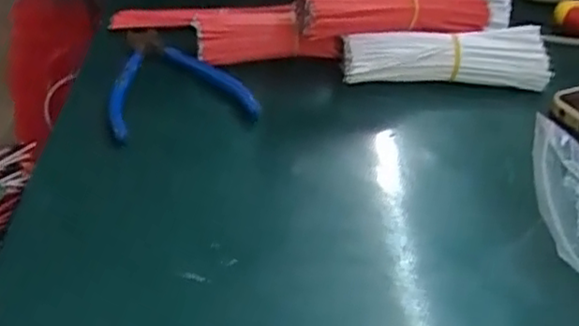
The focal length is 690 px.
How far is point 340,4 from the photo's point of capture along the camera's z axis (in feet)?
1.526

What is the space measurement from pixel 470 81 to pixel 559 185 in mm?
136

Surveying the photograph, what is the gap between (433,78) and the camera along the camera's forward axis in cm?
49.7

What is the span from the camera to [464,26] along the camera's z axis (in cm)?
53.0

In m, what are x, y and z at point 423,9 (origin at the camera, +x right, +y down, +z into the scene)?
(0.096, -0.110, 0.495)

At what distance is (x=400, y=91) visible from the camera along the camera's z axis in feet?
1.624

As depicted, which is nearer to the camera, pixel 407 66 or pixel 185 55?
pixel 407 66

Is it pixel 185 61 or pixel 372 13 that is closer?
pixel 372 13

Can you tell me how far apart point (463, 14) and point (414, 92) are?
0.074 meters

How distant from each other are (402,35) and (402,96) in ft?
0.141

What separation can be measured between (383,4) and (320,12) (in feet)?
0.145

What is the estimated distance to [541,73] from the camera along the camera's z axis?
0.488 m

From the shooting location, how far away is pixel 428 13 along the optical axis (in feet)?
1.652

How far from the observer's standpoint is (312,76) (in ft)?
1.708

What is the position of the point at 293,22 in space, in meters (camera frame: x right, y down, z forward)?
(0.003, -0.107, 0.523)

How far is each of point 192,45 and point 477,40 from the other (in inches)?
8.37

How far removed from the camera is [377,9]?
1.566 ft

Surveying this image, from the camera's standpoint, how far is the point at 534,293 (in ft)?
1.117

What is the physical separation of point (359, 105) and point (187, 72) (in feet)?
0.444

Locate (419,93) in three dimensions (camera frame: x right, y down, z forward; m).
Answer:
(0.092, -0.050, 0.491)
